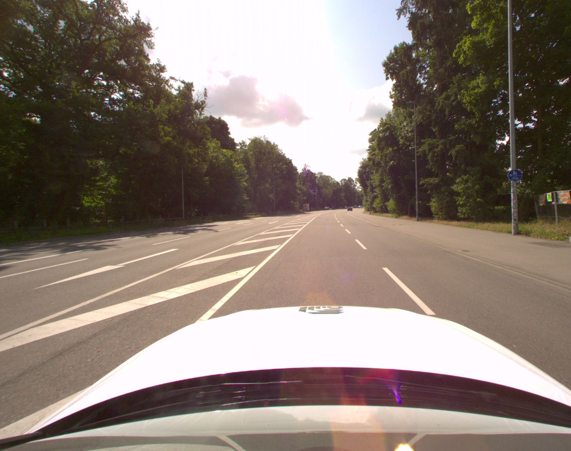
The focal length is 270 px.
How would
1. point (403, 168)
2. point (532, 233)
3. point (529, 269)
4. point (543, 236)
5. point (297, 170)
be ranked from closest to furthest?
point (529, 269)
point (543, 236)
point (532, 233)
point (403, 168)
point (297, 170)

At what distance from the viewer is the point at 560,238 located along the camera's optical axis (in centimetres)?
960

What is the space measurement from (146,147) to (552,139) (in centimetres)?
2839

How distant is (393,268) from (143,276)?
5.74 metres

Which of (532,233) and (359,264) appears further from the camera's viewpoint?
(532,233)

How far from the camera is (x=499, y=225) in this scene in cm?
1476

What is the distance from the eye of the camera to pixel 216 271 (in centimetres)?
670

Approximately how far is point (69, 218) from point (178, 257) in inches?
803

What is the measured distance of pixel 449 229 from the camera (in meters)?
15.6

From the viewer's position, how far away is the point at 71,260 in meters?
8.96

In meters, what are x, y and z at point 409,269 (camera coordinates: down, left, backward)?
(1.05, -3.01, -6.26)

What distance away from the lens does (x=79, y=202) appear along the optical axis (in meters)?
24.1

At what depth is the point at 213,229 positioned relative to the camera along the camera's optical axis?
63.6ft

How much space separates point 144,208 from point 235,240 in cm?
2807

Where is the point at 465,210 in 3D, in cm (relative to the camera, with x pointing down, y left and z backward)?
(-112, -1373, -1894)

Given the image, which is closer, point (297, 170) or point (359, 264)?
point (359, 264)

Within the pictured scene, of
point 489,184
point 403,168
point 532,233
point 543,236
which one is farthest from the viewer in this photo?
point 403,168

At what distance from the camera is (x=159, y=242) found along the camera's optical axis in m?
12.6

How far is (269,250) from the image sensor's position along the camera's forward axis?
385 inches

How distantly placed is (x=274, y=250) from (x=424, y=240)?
691 centimetres

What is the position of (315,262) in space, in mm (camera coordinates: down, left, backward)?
(1002, -872, -7400)

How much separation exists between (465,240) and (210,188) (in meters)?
34.8

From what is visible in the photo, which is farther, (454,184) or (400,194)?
(400,194)
